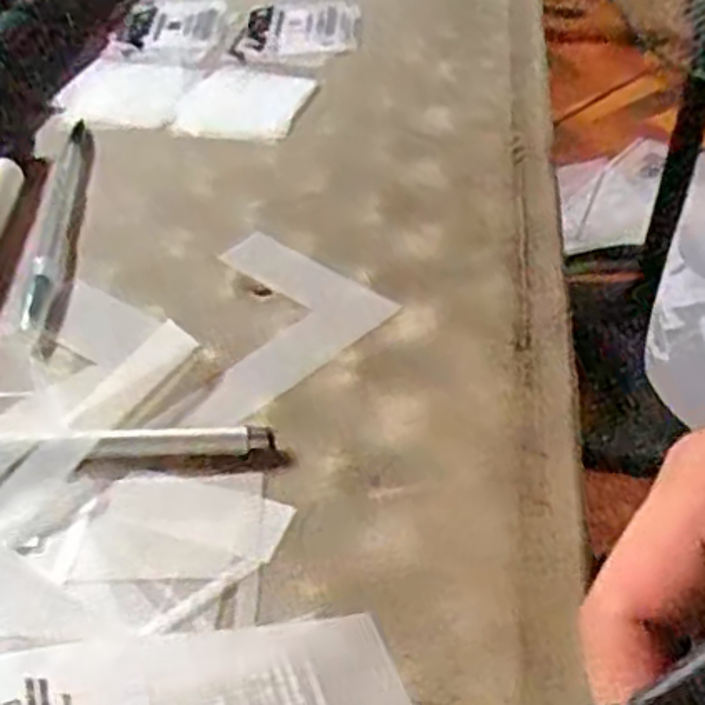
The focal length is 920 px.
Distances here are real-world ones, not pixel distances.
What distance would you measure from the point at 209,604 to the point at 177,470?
48 millimetres

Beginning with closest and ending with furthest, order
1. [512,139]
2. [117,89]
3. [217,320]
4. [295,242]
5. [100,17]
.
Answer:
[217,320]
[295,242]
[512,139]
[117,89]
[100,17]

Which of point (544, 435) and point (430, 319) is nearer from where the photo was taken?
point (544, 435)

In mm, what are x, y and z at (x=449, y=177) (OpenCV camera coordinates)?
(36, -66, 375)

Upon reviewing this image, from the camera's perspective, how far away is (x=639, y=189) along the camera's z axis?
1.98 metres

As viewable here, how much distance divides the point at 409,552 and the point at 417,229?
0.15 meters

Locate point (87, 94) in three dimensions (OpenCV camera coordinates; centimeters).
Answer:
(-12.6, -12.1, 44.5)

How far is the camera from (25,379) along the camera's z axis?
29.0 centimetres

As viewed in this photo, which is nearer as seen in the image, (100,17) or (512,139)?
(512,139)

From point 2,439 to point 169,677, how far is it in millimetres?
101

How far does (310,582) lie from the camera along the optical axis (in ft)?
0.73

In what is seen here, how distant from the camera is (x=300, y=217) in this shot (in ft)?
1.18

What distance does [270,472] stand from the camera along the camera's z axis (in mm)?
253

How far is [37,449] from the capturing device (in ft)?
0.84

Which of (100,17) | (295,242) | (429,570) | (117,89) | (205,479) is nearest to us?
(429,570)

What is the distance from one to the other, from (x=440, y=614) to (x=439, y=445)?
56 mm

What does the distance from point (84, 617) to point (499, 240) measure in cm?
19.6

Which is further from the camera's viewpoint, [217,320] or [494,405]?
[217,320]

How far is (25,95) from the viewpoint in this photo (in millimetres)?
437

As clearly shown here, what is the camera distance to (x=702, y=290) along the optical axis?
4.800ft

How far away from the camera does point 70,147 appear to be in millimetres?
399

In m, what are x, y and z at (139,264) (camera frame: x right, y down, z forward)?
(-0.079, -0.032, 0.341)

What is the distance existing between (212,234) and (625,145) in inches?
70.73
